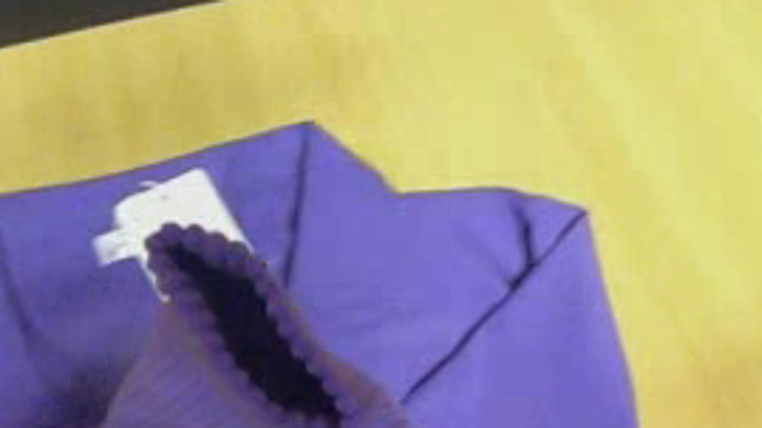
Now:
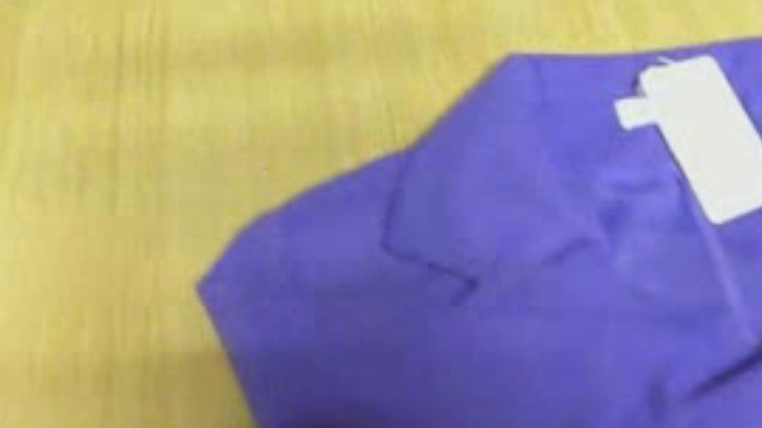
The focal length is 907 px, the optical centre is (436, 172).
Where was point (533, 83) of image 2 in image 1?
[8, 227]
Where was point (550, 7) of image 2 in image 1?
[48, 123]
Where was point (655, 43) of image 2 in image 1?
[149, 157]
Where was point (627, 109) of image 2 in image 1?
[105, 244]
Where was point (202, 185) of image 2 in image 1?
out of view
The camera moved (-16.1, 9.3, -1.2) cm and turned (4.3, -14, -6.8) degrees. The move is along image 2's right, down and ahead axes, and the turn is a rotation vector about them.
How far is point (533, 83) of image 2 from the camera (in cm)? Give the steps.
Same point in image 1: (8, 227)
Lens distortion: too large to triangulate
Depth: about 46.4 cm
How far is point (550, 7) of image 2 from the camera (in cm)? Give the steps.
Same point in image 1: (48, 123)
Lens distortion: too large to triangulate
Depth: about 51.4 cm
